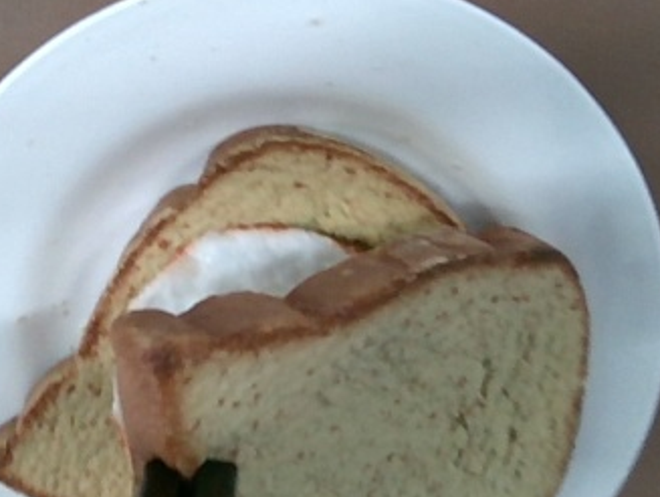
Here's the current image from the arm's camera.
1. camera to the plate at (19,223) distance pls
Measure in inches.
It's about 8.3 in away.
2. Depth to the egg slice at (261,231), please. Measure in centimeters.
The camera is 22.3 cm from the egg slice at (261,231).
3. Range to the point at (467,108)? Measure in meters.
Maybe 0.219 m.
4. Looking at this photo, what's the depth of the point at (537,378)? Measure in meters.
Its depth is about 0.200 m.
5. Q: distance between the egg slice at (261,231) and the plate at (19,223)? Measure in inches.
Close to 2.7 in.
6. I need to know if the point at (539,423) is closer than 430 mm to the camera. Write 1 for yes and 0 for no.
1
